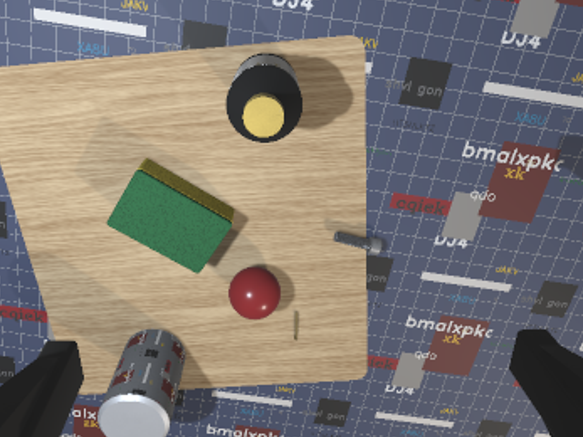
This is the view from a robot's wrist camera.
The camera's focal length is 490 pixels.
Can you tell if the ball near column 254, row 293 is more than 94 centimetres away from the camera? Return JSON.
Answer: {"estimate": false}
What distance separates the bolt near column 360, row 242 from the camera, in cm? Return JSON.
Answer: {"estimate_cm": 52.8}
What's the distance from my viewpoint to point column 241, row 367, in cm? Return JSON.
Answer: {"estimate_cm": 61.4}
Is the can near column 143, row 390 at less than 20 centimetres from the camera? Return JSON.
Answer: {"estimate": false}
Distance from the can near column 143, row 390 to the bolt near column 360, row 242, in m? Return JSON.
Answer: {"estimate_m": 0.269}
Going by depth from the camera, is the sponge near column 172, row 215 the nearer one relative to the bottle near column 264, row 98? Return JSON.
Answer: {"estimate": false}
